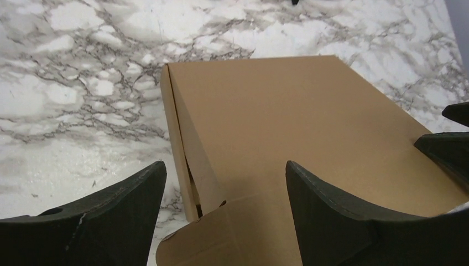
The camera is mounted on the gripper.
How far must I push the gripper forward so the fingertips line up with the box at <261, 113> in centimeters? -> 8.5 centimetres
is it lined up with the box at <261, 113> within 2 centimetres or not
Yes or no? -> no
